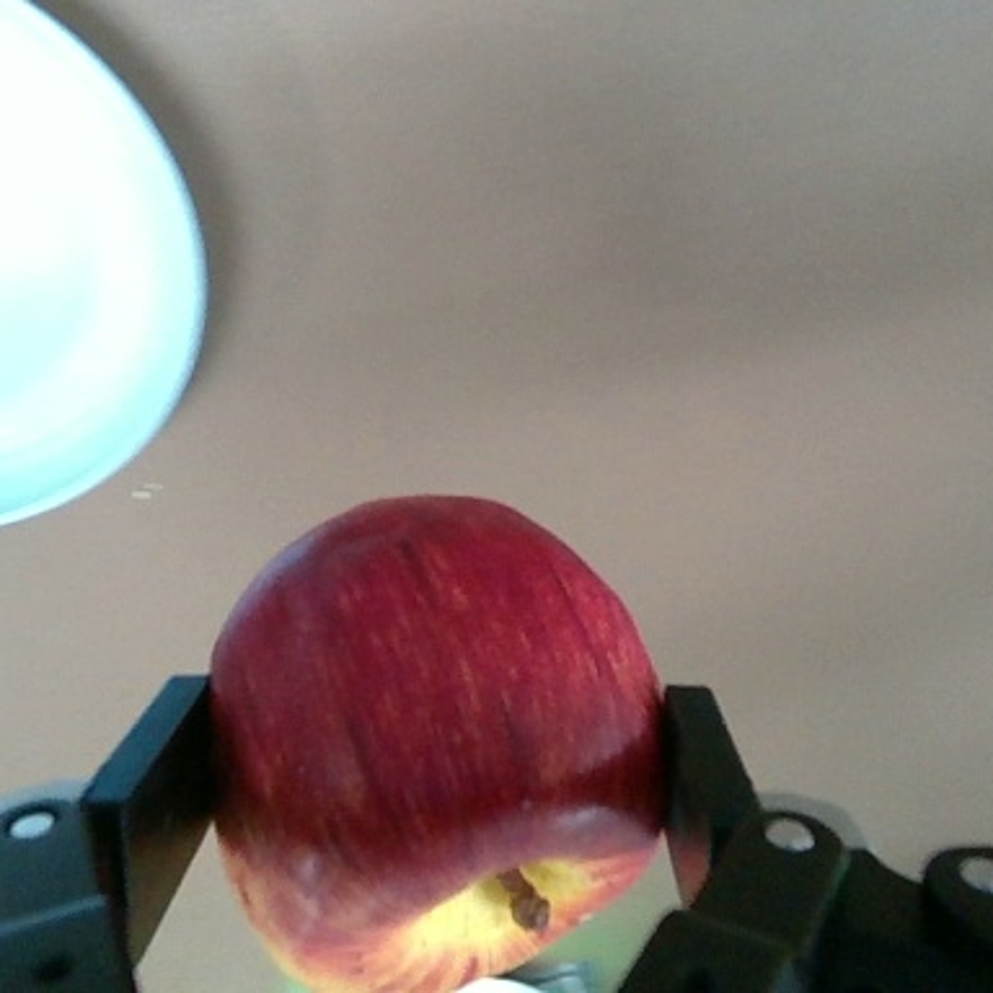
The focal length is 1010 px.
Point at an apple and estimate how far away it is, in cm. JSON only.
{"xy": [438, 694], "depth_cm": 13.0}
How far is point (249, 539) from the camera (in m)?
0.408
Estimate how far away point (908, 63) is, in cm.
35.8
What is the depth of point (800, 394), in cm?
42.6
